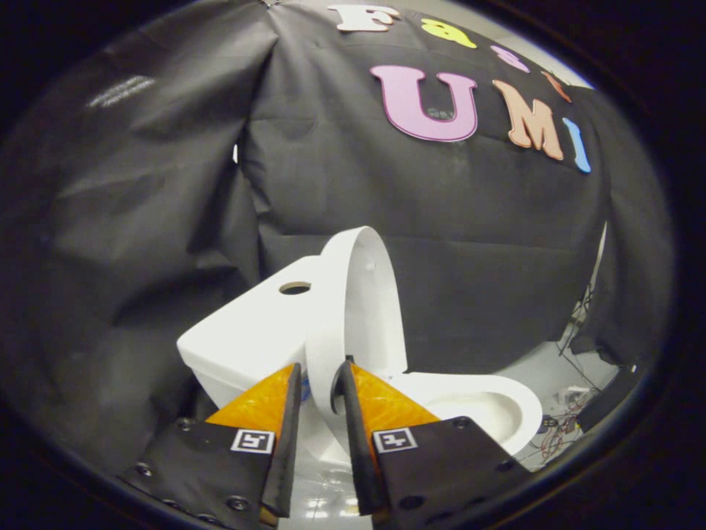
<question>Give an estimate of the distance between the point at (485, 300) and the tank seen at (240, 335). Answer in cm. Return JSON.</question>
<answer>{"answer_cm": 73.7}</answer>
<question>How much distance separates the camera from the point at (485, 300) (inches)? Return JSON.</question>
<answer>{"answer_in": 27.4}</answer>
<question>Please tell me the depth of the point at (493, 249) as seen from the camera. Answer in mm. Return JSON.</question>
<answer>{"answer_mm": 644}</answer>
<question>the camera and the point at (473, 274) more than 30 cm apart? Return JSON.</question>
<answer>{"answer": true}</answer>
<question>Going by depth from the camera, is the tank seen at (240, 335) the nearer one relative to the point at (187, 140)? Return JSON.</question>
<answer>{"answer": true}</answer>
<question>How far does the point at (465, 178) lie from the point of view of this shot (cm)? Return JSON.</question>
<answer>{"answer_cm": 58.2}</answer>
